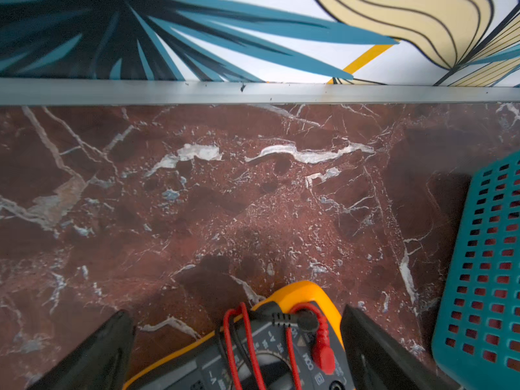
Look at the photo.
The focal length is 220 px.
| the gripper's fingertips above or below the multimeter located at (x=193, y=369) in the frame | above |
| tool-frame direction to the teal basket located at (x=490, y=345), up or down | down |
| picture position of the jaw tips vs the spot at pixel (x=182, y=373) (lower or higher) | higher |
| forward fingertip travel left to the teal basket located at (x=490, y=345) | 2.7 centimeters |
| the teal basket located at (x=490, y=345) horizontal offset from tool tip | right 17.4 centimeters |
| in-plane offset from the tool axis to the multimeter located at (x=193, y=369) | left 2.3 centimeters / down 4.1 centimeters |
